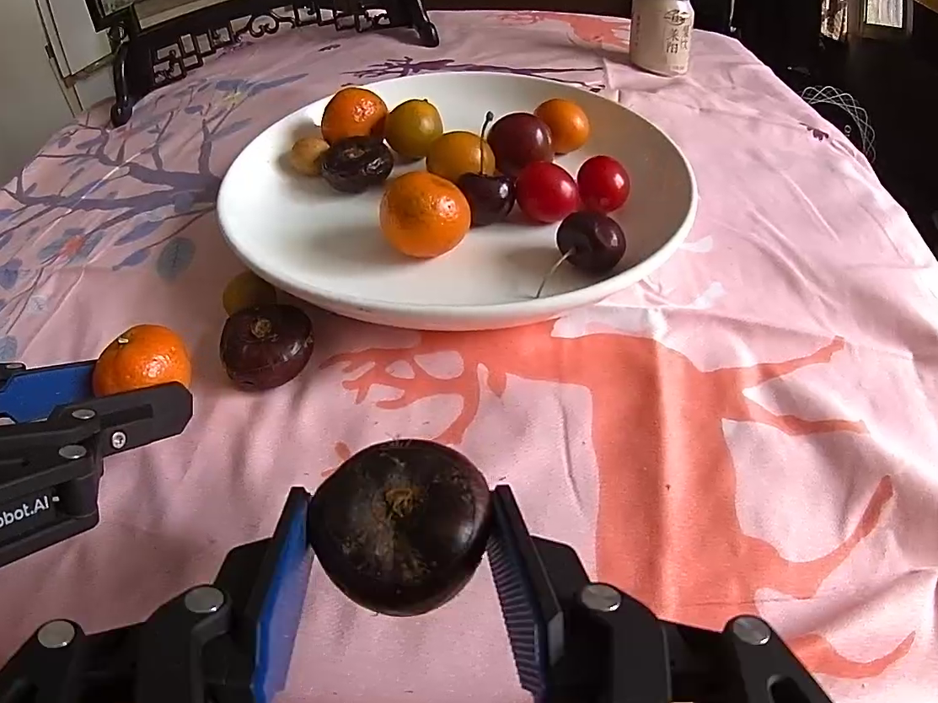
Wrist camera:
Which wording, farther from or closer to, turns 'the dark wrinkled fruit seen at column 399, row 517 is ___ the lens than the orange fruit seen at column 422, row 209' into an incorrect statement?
farther from
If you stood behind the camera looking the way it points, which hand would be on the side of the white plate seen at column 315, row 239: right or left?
left
